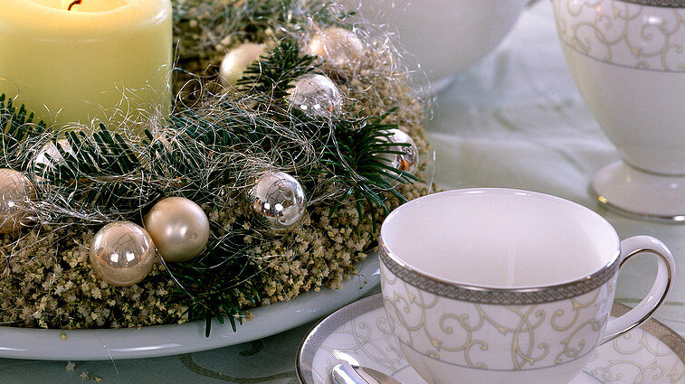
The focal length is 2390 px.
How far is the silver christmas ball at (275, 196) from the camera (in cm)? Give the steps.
Endpoints: (278, 171), (278, 229)
Actual size ≈ 2.3 cm
Size in the image = 229 - 171 = 58 px
Depth = focal length · actual size / size in the image = 2390 · 2.3 / 58 = 94.8 cm
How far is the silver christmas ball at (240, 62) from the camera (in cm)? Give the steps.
Endpoints: (263, 44), (223, 85)
Actual size ≈ 2.6 cm
Size in the image = √((263 - 223)² + (85 - 44)²) = 57 px
Depth = focal length · actual size / size in the image = 2390 · 2.6 / 57 = 109.0 cm
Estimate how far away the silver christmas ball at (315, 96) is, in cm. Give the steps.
Endpoints: (287, 97), (342, 97)
Actual size ≈ 2.3 cm
Size in the image = 342 - 287 = 55 px
Depth = focal length · actual size / size in the image = 2390 · 2.3 / 55 = 99.9 cm
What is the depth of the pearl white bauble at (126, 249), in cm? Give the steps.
Endpoints: (89, 253), (156, 253)
Actual size ≈ 2.6 cm
Size in the image = 156 - 89 = 67 px
Depth = focal length · actual size / size in the image = 2390 · 2.6 / 67 = 92.7 cm
